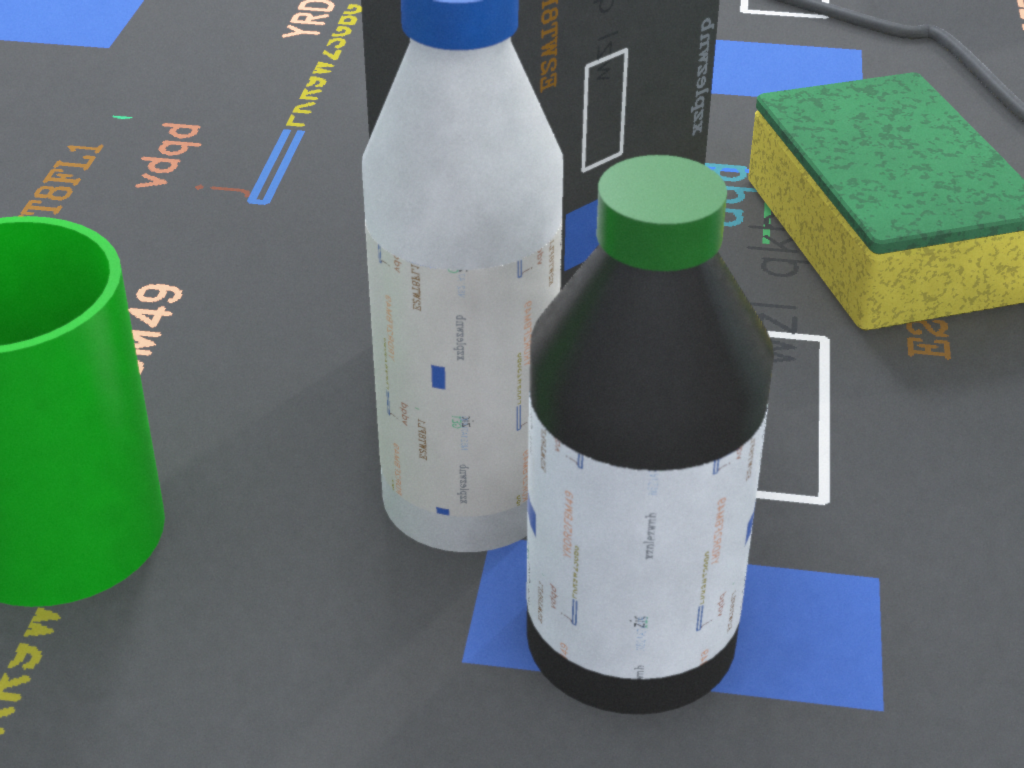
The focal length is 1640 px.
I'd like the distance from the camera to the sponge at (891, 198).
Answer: It's roughly 58.8 cm from the lens.
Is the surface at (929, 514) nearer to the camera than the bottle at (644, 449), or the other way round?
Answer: The nearer one is the bottle at (644, 449).
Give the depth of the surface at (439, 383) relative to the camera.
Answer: The surface at (439, 383) sits about 46.3 cm away.
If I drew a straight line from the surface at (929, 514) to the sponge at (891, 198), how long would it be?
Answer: Around 12.9 cm, point to point.
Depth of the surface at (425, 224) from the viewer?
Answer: Its depth is about 43.1 cm.
